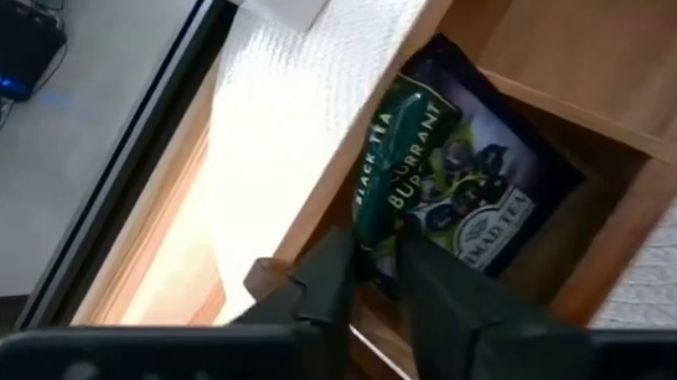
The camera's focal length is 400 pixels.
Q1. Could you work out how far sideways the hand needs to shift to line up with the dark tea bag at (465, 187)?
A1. 1.9 cm to the right

